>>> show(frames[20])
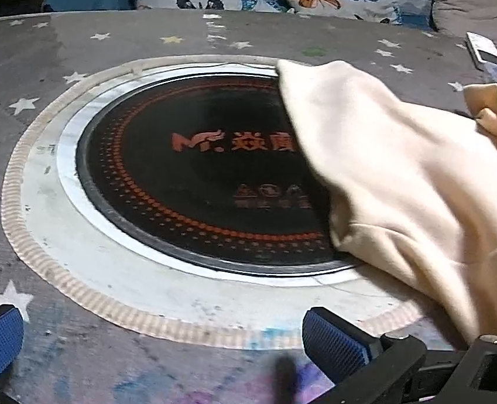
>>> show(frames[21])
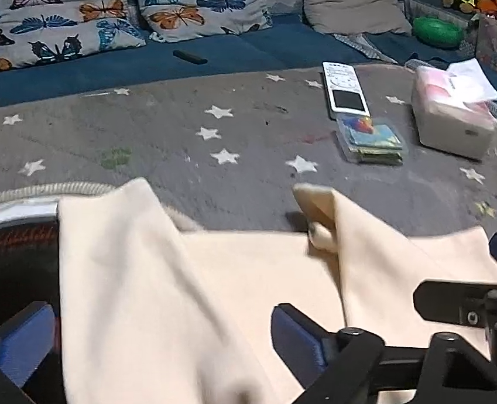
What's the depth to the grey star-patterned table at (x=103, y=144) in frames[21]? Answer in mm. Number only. 402
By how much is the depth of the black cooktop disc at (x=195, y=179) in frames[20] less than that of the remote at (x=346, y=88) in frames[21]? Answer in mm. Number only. 267
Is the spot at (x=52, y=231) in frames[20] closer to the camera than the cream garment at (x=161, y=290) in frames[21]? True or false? true
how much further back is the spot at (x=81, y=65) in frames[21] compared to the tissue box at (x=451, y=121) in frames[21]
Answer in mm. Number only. 983
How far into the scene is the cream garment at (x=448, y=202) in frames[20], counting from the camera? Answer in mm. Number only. 220
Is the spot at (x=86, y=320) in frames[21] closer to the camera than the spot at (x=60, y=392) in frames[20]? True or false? false
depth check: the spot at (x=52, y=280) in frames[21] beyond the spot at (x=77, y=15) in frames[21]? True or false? false
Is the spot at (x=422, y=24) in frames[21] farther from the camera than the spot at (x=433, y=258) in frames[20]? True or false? true
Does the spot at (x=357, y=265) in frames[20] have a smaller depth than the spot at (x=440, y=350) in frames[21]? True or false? false
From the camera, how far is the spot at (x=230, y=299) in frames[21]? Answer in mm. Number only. 265
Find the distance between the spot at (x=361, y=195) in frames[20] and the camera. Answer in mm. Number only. 226
